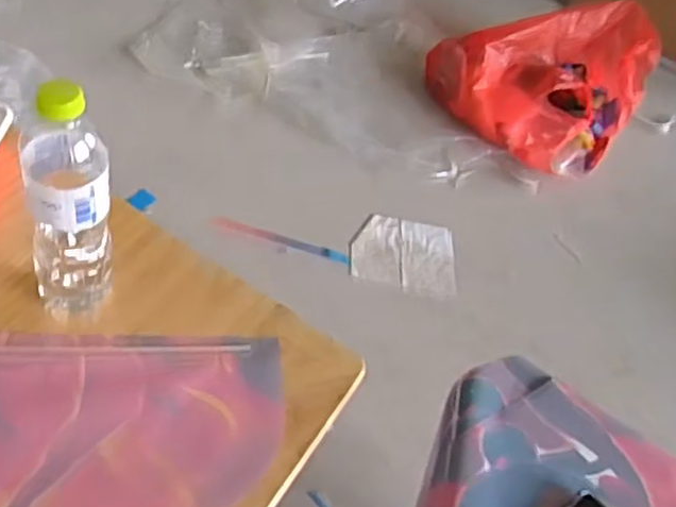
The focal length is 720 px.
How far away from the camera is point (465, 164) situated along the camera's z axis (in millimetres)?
1670

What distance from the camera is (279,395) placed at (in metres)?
0.646

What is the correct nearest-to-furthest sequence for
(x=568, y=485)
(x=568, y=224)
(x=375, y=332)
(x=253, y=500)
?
(x=253, y=500)
(x=568, y=485)
(x=375, y=332)
(x=568, y=224)

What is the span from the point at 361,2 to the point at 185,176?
2.607 ft

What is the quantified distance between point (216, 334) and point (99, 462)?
15.6 centimetres

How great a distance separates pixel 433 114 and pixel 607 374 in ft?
2.285

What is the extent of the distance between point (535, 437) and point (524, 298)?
76.4cm

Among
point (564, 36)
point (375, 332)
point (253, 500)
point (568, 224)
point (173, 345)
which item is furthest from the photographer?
point (564, 36)

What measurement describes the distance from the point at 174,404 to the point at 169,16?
4.838 ft

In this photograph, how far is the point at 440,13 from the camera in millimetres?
2009

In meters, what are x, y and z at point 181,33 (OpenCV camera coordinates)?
(-0.409, -0.574, 1.806)

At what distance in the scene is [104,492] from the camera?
54.6 centimetres

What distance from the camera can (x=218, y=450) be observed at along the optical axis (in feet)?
1.948

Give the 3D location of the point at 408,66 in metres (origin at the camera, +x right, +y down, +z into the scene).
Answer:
(0.185, -0.503, 1.932)

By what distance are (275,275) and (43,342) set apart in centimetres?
79.6

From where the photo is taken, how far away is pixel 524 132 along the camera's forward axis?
169.0 cm

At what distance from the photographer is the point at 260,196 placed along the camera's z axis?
154.1 cm

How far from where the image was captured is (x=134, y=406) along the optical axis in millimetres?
600

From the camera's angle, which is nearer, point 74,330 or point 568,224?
point 74,330

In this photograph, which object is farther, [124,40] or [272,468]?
[124,40]

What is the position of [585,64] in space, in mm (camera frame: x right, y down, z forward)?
(610, -477, 1858)

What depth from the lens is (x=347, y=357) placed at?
2.261 feet

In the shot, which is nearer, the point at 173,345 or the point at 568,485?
the point at 173,345
